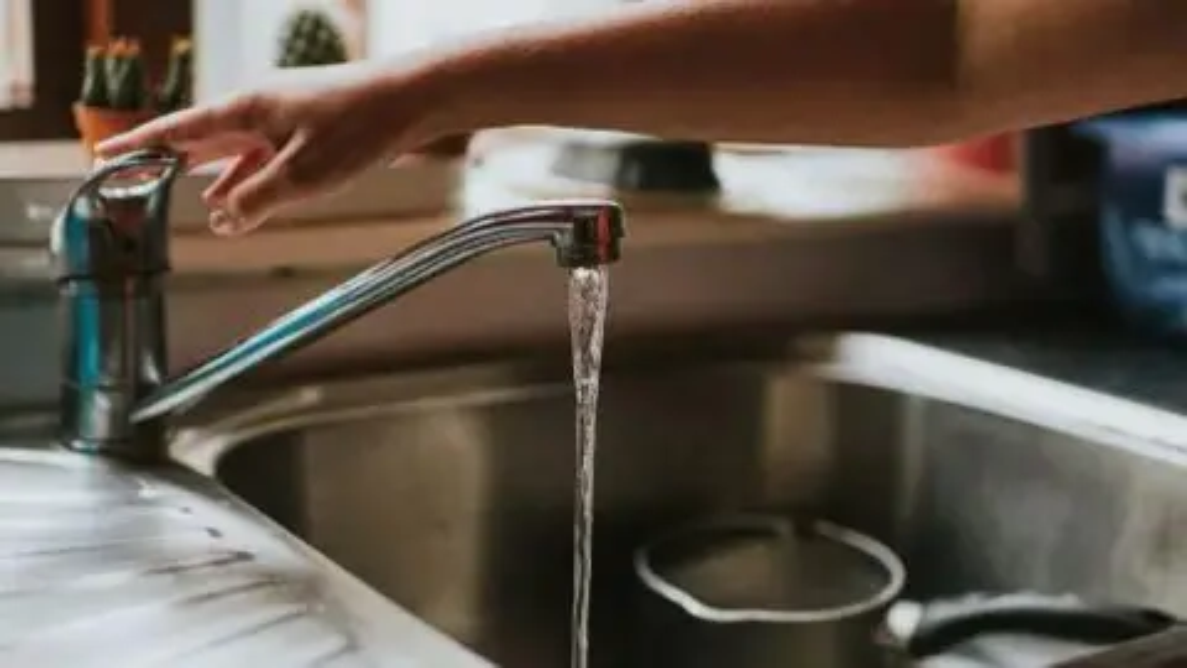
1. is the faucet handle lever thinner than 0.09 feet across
No
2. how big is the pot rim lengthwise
About 0.4 feet
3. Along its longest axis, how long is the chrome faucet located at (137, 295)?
About 0.8 feet
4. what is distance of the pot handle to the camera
About 4.7 feet
